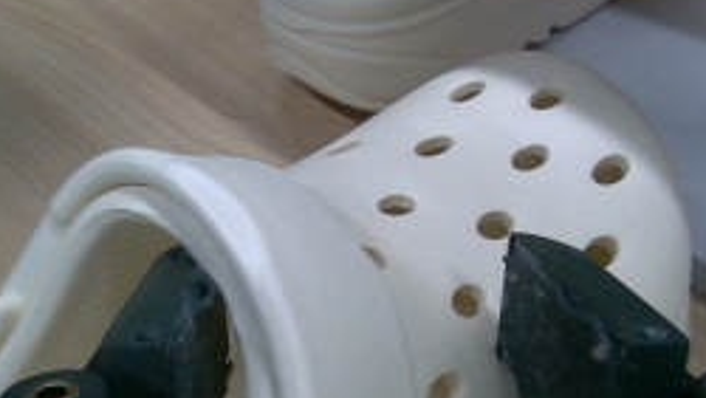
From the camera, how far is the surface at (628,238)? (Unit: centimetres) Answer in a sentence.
The z-distance from the camera to the surface at (628,238) is 13.6 centimetres.
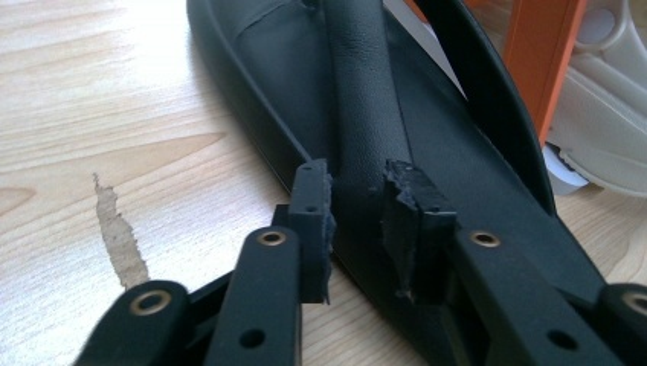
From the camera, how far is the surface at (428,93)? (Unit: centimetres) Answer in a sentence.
The z-distance from the camera to the surface at (428,93) is 18.0 centimetres.
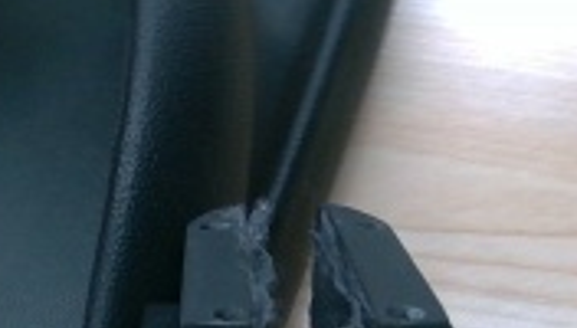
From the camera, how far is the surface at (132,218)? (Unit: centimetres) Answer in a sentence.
The z-distance from the camera to the surface at (132,218) is 9.4 centimetres.
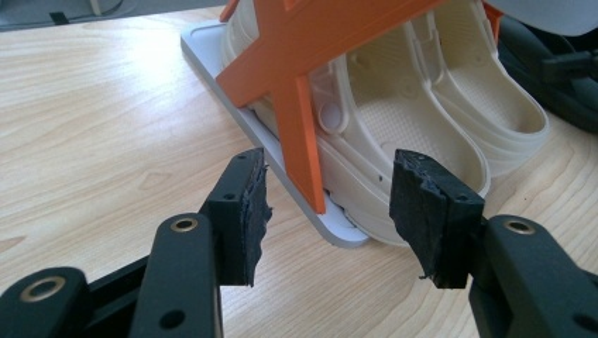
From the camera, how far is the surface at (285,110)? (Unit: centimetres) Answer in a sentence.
The z-distance from the camera to the surface at (285,110) is 18.5 centimetres.
